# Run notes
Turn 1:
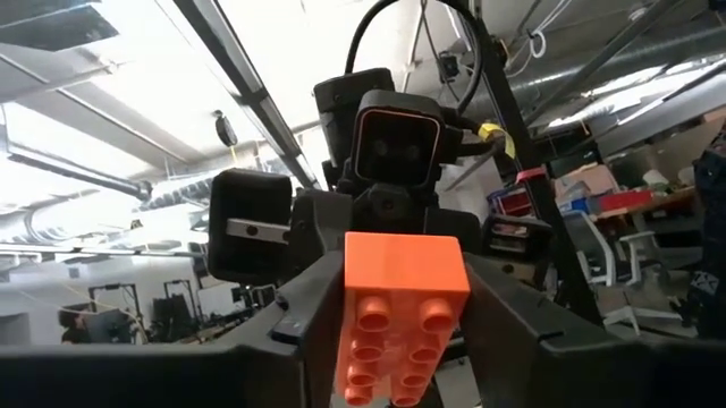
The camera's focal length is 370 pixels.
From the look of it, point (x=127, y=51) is 2.7 m from the camera.
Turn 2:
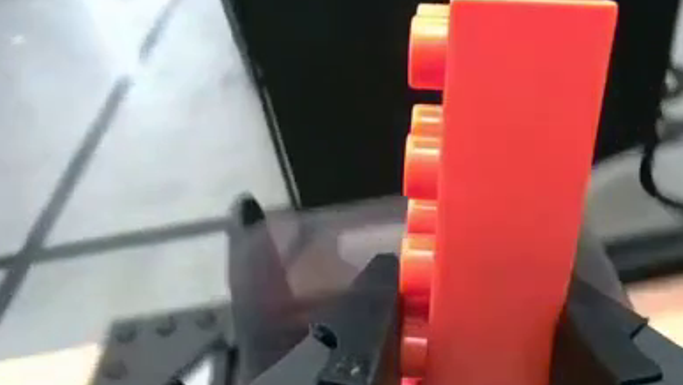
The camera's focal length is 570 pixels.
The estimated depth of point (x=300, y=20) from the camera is 1.3 m.
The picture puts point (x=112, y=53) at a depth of 3.1 m.
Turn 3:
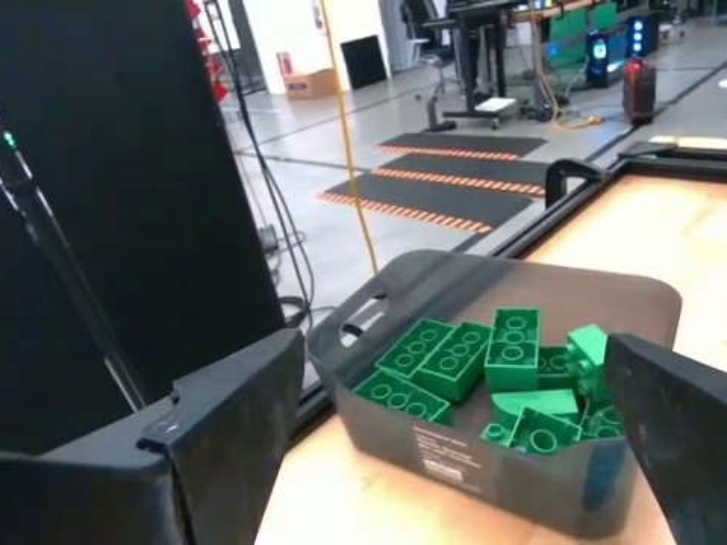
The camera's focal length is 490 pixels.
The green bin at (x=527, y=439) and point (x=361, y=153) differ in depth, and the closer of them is the green bin at (x=527, y=439).
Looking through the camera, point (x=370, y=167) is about 3.5 m away.
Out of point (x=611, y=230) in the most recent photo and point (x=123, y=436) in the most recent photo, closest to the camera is point (x=123, y=436) in the most recent photo.
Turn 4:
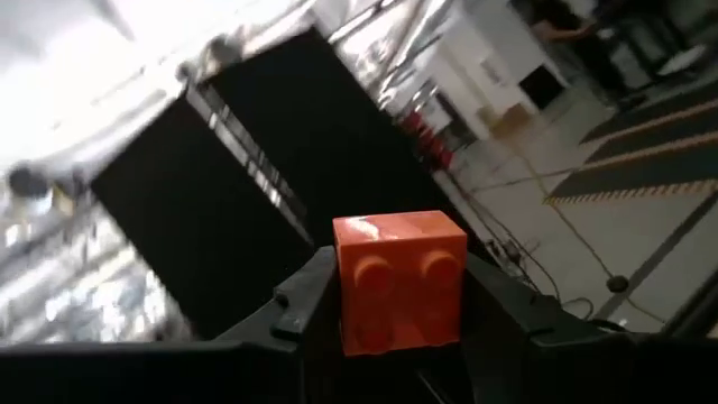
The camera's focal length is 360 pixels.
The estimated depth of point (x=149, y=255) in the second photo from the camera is 1.8 m.
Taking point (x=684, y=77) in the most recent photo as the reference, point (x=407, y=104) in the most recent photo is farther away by 1.5 m.
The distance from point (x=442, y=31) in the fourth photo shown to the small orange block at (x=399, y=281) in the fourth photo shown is 5.0 m.
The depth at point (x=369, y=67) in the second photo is 1.3 m.
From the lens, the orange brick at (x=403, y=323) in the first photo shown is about 0.1 m away.
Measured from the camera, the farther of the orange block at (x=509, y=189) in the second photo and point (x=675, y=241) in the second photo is point (x=675, y=241) in the second photo.
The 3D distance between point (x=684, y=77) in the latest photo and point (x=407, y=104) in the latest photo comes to 2.6 m.
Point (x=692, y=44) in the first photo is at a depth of 4.0 m.
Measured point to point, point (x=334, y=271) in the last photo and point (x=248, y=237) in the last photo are 1.1 m apart.
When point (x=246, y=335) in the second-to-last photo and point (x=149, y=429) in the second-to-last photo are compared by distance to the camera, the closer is point (x=149, y=429) in the second-to-last photo.
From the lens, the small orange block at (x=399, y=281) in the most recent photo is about 0.1 m away.
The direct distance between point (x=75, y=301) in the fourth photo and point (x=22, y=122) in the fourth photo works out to 1.7 m.
